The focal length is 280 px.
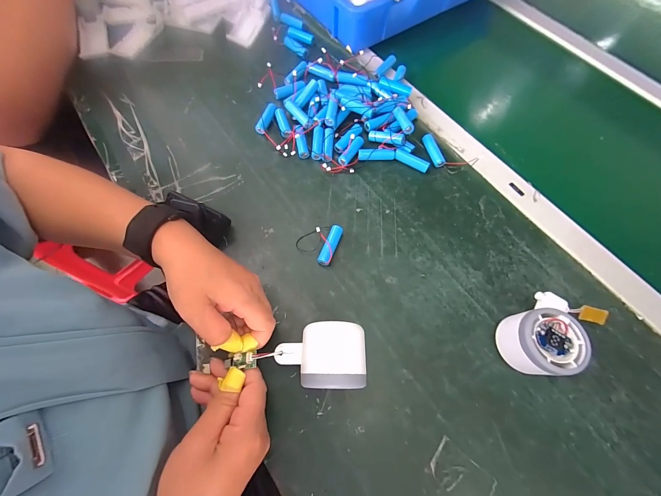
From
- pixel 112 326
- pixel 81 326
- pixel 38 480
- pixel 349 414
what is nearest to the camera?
pixel 38 480

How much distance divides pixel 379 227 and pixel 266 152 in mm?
189

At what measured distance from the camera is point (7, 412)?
0.165 metres

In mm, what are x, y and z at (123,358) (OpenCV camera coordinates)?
(-175, 93, 236)

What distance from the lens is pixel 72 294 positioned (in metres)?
0.233

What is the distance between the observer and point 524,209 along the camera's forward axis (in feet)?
1.204

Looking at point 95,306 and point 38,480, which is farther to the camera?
point 95,306

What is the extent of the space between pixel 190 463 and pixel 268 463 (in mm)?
80

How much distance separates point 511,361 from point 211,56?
600 millimetres

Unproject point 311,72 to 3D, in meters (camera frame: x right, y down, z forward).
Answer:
(-0.030, -0.273, 0.434)

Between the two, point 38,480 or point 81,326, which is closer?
point 38,480

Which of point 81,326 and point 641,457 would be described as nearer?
point 81,326

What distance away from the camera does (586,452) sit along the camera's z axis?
0.263 metres

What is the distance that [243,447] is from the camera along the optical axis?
0.207 m

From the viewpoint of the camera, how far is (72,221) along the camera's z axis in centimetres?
24.9

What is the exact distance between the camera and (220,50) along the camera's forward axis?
46.1 centimetres

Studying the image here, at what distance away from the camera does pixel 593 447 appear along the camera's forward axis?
0.869ft

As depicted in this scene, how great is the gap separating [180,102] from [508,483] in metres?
0.598

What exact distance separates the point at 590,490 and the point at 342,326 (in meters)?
0.268

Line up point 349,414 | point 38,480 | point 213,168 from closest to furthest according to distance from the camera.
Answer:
point 38,480, point 349,414, point 213,168

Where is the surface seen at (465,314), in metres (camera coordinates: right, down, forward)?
(0.151, 0.074, 0.312)

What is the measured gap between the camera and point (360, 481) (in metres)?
0.250

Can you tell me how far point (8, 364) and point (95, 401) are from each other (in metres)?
0.058
